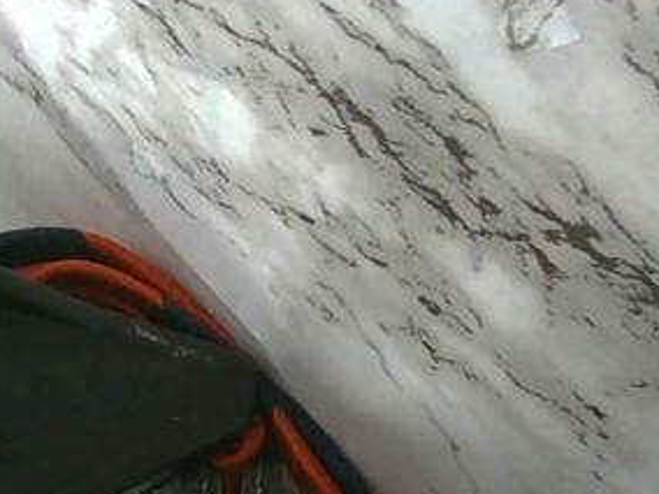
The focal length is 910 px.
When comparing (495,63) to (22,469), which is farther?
(22,469)

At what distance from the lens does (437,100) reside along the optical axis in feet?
0.303

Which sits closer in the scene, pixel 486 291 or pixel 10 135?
pixel 486 291

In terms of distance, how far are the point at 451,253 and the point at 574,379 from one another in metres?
0.019

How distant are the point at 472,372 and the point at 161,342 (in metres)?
0.047

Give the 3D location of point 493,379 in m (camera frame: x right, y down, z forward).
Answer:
(0.019, 0.016, 0.106)

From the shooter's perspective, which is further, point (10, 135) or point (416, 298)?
point (10, 135)

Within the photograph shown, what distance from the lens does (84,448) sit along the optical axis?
119 mm

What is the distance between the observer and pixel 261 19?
103mm

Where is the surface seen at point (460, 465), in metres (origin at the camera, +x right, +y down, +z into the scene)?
(0.017, 0.029, 0.119)

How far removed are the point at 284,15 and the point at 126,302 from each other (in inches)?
2.45

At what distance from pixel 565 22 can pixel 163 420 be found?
0.076 m

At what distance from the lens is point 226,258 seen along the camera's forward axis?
132 mm

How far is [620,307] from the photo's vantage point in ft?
0.293

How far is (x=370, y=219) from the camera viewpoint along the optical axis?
107mm

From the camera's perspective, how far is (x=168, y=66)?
118 millimetres

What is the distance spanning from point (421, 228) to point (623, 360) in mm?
26

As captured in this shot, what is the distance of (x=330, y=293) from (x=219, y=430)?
2.7cm

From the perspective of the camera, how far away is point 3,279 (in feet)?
0.407

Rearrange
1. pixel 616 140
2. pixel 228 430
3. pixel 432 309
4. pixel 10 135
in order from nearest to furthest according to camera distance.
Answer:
1. pixel 616 140
2. pixel 432 309
3. pixel 228 430
4. pixel 10 135

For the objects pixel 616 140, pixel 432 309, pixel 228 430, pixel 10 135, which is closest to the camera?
pixel 616 140

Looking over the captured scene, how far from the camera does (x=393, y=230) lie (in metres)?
0.105

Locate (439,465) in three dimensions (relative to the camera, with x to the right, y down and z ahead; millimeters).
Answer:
(15, 30, 122)
